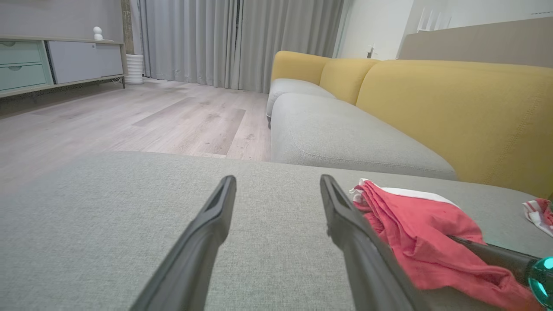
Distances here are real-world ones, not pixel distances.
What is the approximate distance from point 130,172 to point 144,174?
21 mm

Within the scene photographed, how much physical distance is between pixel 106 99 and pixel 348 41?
2.807 m

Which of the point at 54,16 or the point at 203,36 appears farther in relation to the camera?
the point at 203,36

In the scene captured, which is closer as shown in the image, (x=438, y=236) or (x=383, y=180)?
(x=438, y=236)

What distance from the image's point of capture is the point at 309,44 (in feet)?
10.616

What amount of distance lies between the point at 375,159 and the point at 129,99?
7.652 ft

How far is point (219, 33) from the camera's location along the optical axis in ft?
10.245

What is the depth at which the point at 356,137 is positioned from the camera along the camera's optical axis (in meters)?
0.686

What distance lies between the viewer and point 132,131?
136.7 centimetres

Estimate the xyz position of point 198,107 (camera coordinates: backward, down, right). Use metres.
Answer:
(-2.093, -0.568, -0.773)

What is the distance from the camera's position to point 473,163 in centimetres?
64.6

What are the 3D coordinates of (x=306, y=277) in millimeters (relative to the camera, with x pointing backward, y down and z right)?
(-191, 103, 27)

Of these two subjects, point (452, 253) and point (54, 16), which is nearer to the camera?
point (452, 253)

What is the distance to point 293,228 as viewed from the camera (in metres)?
0.243

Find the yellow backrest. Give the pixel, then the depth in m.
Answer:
(453, 108), 0.741 m

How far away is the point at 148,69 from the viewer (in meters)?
3.278

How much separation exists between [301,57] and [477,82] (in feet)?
7.168

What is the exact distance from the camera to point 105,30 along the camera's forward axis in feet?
7.670
